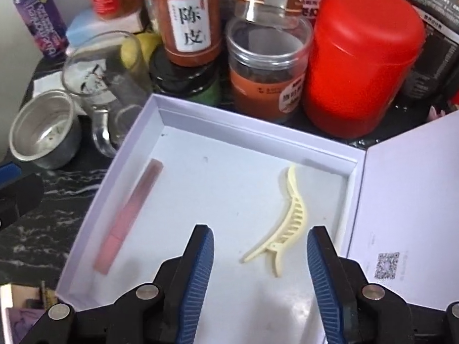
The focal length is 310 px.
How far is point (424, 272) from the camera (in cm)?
15.4
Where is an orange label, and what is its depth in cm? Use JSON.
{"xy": [270, 102], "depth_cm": 31.0}
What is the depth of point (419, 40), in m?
0.223
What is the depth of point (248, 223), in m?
0.291
